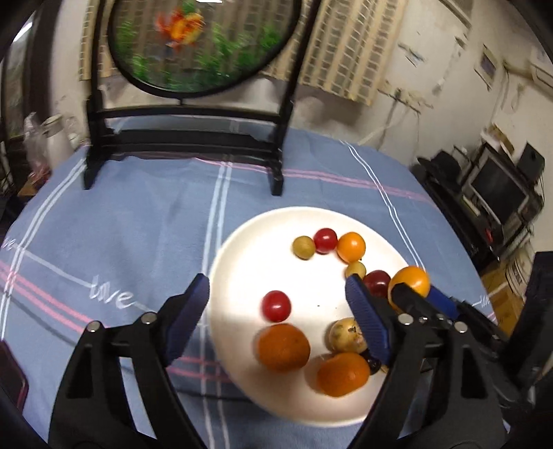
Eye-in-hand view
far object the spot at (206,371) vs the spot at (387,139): the spot at (387,139)
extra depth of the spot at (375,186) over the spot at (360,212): 0.066 m
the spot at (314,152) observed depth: 0.457 m
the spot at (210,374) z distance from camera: 0.141 m
